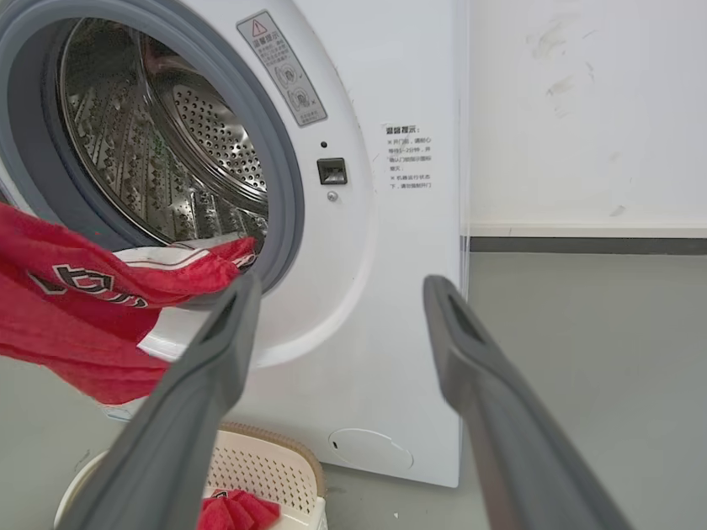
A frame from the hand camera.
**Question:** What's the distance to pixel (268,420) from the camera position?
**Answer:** I'd say 0.559 m.

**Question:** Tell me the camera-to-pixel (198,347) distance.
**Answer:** About 0.084 m from the camera.

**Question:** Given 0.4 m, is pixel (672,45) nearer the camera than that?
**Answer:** Nope.

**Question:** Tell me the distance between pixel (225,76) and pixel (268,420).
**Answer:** My estimate is 0.438 m.

